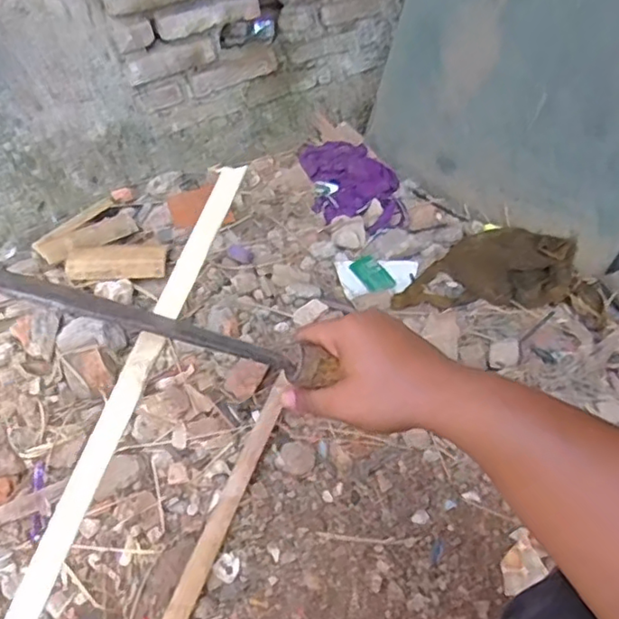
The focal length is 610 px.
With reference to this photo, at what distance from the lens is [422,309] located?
113.9 centimetres

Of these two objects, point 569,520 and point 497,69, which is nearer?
point 569,520

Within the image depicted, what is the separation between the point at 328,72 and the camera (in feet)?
4.873

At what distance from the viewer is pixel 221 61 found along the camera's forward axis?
1.360m

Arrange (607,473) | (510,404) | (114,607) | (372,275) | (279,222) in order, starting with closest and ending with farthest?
(607,473) < (510,404) < (114,607) < (372,275) < (279,222)

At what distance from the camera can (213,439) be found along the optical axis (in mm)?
969

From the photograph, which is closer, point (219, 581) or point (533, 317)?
point (219, 581)

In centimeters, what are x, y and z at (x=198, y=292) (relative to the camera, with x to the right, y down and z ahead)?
(-21.7, -3.3, 119.2)

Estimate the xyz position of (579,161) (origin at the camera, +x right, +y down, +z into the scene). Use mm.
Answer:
(500, -273, 1121)

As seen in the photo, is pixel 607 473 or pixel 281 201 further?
pixel 281 201

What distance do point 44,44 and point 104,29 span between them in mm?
119

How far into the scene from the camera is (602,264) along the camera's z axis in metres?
1.111

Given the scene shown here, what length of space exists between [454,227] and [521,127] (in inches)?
9.53

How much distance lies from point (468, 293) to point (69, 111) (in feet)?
2.869

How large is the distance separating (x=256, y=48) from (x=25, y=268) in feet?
2.308

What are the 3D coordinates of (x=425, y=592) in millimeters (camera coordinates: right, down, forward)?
(152, 370, 794)

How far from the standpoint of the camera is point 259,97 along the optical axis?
1.441 metres

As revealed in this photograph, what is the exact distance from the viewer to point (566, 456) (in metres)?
0.344

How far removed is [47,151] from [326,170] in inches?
23.86

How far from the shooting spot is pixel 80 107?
123.6 centimetres

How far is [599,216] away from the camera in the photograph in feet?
3.637

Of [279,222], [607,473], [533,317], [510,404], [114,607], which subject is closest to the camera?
[607,473]

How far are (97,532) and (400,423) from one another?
62.8cm
